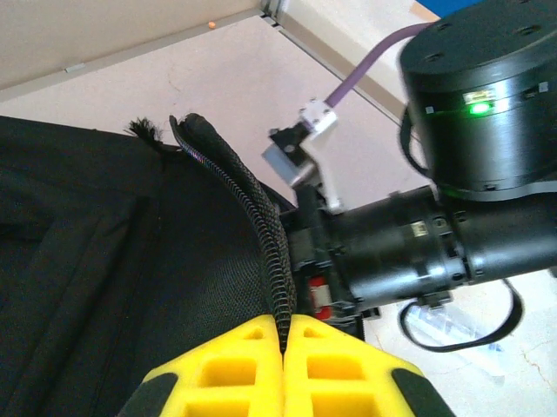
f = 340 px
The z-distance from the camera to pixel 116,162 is 320 mm.
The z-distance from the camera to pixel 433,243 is 155 mm.
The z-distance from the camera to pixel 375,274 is 161 mm.
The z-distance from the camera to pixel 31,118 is 380 mm.
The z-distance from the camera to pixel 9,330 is 224 mm.
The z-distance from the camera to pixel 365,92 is 592 mm.
